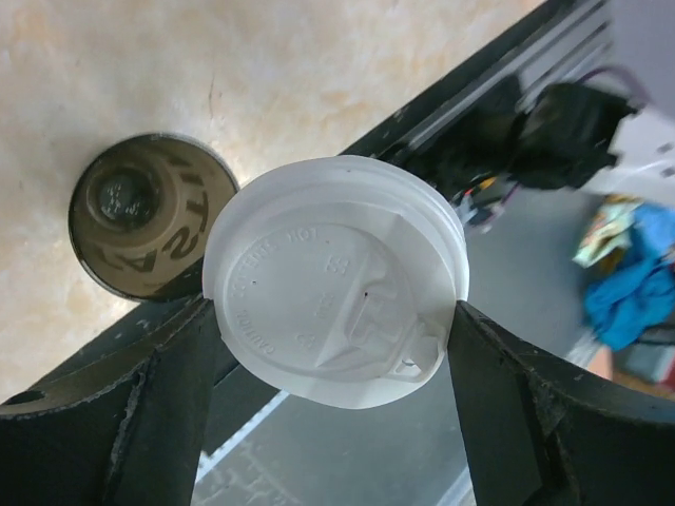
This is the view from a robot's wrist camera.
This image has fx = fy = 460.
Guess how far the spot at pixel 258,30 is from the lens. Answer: The spot at pixel 258,30 sits about 13.2 inches away.
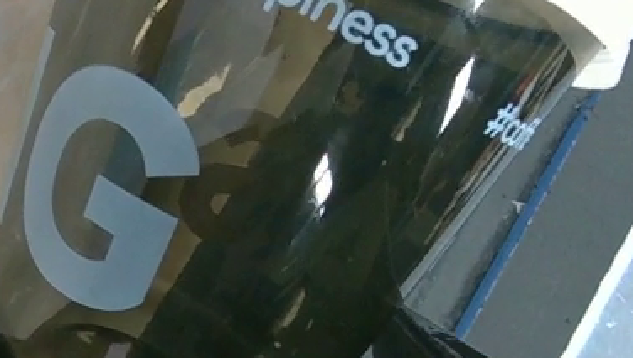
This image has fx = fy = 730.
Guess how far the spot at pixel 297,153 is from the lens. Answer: The spot at pixel 297,153 sits about 3.7 inches away.
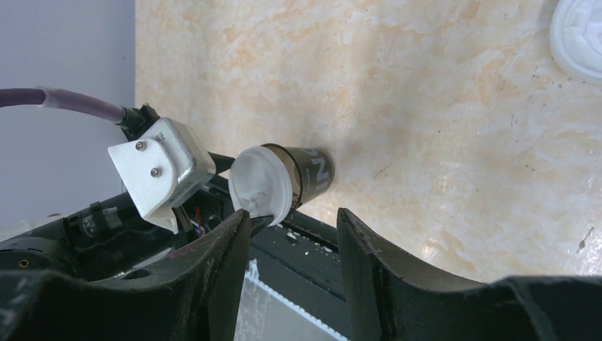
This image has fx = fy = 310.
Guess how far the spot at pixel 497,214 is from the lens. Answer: The spot at pixel 497,214 sits about 12.0 inches away.
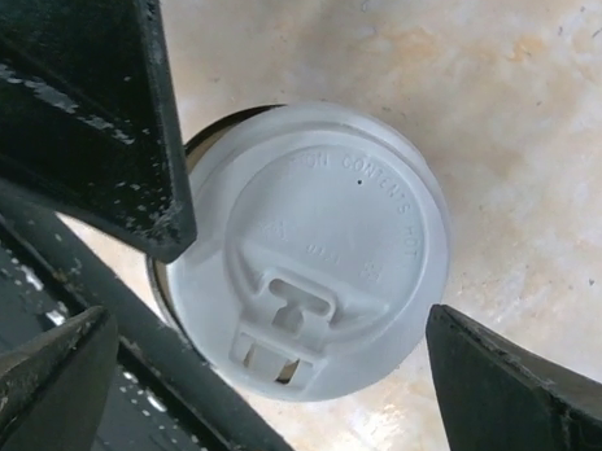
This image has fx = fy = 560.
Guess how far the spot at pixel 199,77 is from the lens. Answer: The spot at pixel 199,77 sits about 10.6 inches away.
